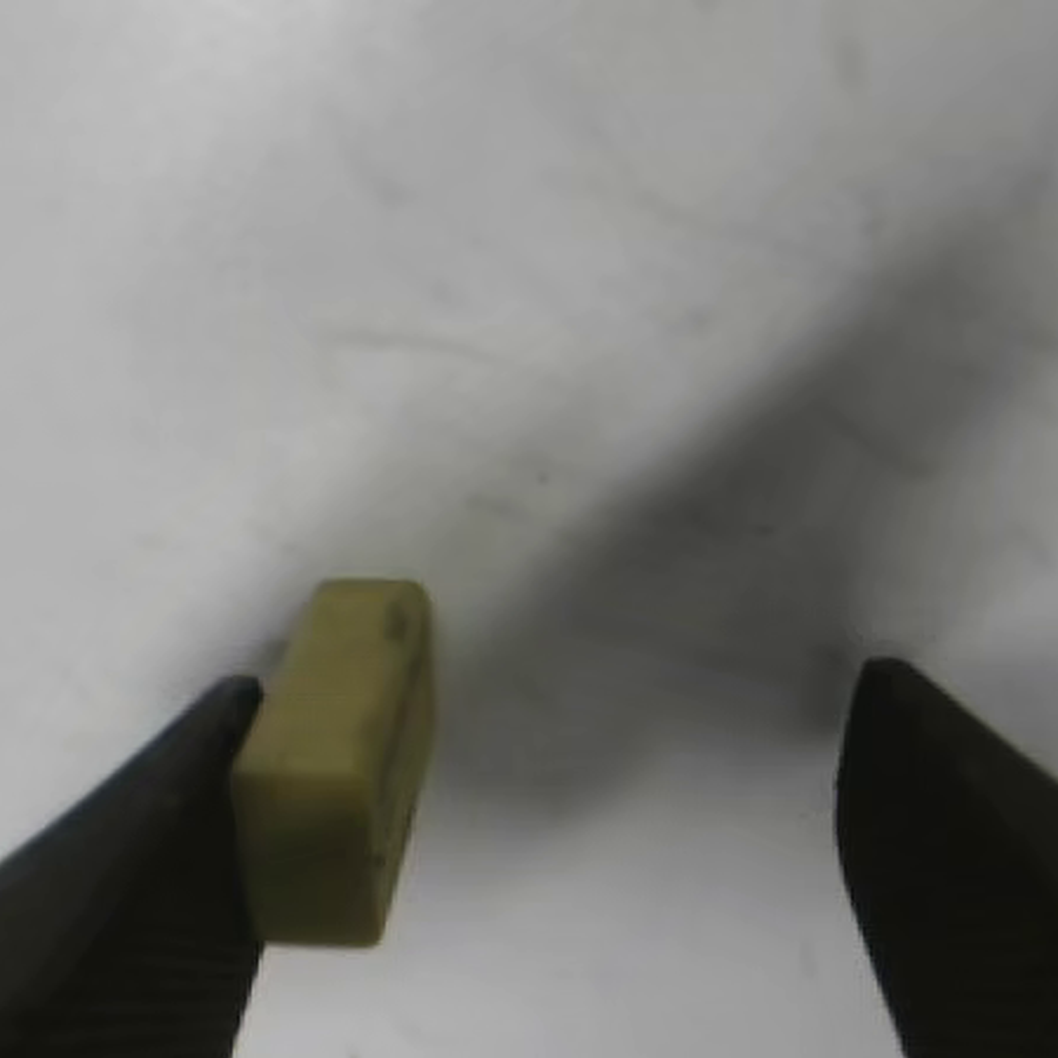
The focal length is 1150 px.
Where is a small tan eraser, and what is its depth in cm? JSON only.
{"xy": [339, 758], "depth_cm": 9.9}
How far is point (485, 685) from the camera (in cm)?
13.1
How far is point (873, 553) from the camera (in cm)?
11.9
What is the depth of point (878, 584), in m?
0.121
